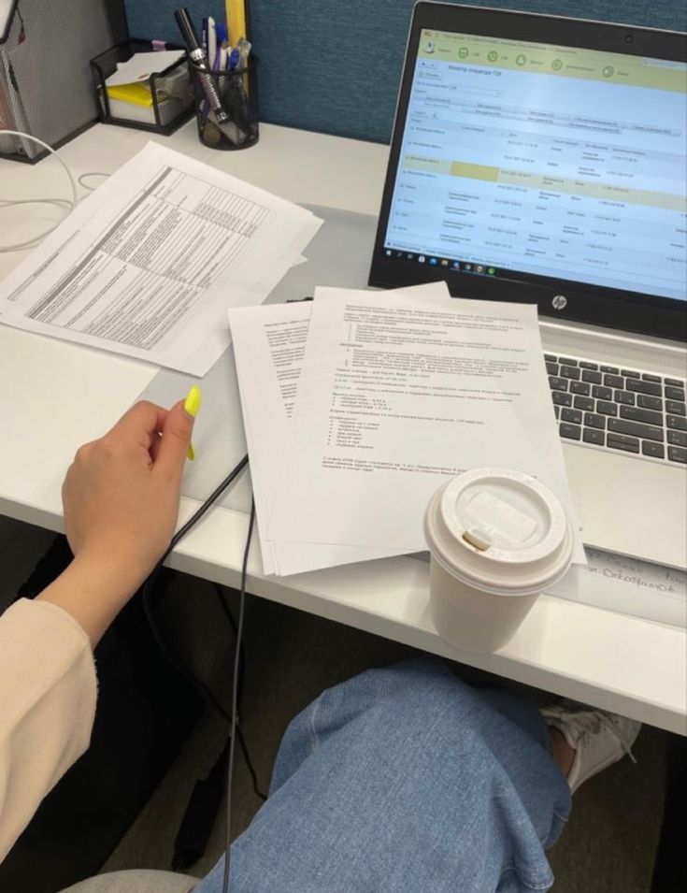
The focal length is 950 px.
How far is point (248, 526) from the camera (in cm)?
70.7
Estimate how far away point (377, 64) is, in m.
1.04
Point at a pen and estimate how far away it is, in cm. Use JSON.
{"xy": [205, 74], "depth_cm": 99.6}
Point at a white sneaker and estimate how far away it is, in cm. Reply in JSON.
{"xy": [592, 738], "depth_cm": 98.7}
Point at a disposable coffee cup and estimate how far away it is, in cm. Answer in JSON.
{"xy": [492, 554], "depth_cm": 57.8}
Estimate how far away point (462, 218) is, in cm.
83.0
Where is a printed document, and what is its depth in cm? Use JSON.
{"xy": [410, 415], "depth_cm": 74.8}
